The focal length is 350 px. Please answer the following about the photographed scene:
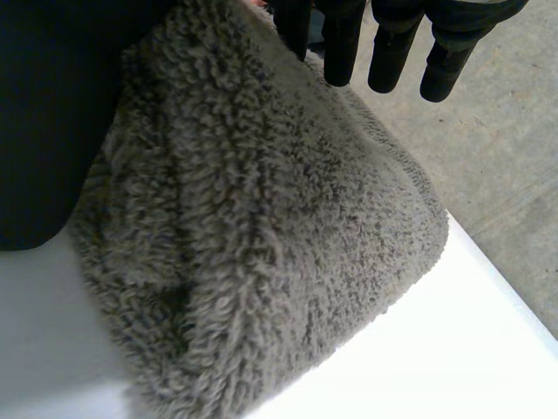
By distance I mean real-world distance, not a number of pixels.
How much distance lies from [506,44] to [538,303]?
17.88 inches

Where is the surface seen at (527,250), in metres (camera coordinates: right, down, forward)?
(0.413, 0.073, 0.558)

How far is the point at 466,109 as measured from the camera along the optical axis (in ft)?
2.132

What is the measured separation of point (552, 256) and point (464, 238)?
0.128 metres

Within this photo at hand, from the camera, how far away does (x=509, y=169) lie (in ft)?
1.935

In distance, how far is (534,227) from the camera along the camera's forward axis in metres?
0.557

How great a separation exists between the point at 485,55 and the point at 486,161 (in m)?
0.204

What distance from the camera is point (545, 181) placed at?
556 mm

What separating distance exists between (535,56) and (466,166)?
21.2 centimetres

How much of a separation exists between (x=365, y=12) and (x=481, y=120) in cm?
40.3

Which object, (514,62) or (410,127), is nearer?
(514,62)

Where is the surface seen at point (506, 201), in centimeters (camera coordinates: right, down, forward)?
(39.7, -0.9, 58.7)

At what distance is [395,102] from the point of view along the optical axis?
2.453 ft

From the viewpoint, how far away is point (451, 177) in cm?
65.1

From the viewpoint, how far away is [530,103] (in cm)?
58.3

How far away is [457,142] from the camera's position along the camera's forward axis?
0.652 meters

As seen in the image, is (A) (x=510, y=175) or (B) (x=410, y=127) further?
(B) (x=410, y=127)

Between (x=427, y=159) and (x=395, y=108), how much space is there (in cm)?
14.0

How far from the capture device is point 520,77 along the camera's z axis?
59.7 centimetres

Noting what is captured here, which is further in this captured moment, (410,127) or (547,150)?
(410,127)

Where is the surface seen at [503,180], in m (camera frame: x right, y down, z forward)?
(0.397, -0.046, 0.595)
